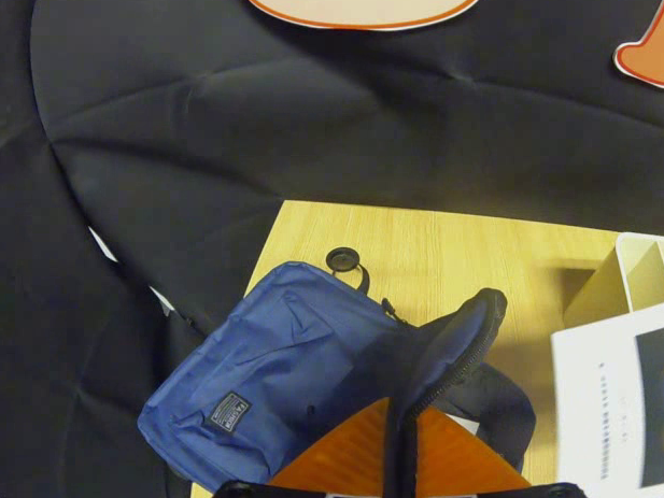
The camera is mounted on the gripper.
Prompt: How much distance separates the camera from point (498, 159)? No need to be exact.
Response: Roughly 47 cm.

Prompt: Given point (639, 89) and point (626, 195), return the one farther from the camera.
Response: Point (626, 195).

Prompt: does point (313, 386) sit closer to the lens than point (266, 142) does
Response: Yep.

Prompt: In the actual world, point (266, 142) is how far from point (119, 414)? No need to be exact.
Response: Roughly 61 cm.

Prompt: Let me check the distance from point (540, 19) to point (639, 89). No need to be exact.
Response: Roughly 19 cm.

